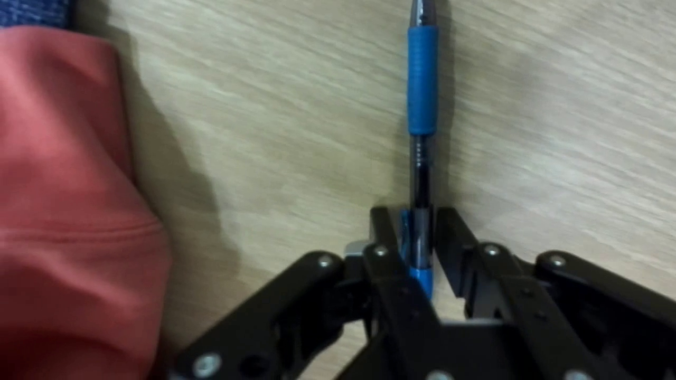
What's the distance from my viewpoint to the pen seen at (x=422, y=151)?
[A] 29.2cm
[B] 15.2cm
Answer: [B]
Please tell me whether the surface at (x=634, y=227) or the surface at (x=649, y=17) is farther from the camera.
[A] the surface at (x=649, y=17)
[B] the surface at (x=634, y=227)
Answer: [B]
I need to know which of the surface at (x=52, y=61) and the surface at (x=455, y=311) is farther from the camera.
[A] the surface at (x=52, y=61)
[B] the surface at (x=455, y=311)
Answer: [B]
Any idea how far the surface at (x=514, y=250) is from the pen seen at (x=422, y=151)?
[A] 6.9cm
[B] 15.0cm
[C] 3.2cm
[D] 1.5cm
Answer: [A]
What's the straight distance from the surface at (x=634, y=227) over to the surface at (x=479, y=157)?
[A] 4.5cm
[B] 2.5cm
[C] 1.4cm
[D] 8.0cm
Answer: [D]
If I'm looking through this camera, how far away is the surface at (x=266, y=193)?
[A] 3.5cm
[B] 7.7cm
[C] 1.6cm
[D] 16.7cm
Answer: [D]
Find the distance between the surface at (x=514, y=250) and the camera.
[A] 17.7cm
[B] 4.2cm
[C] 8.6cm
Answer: [A]
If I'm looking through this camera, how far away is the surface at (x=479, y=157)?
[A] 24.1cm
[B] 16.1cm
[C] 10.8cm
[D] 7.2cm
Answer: [B]
